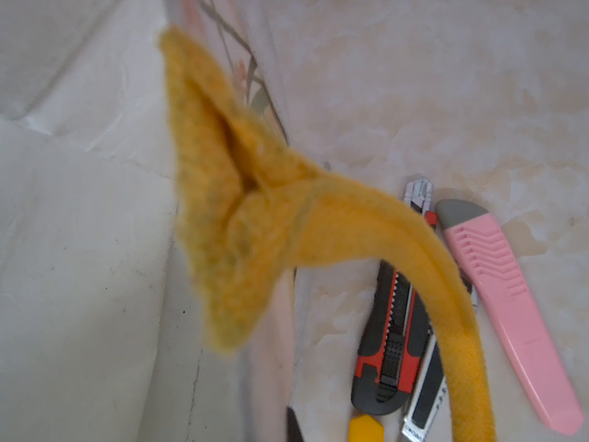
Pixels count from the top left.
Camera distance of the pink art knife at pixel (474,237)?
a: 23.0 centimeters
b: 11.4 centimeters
a

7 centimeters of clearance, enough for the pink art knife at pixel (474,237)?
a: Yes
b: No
a

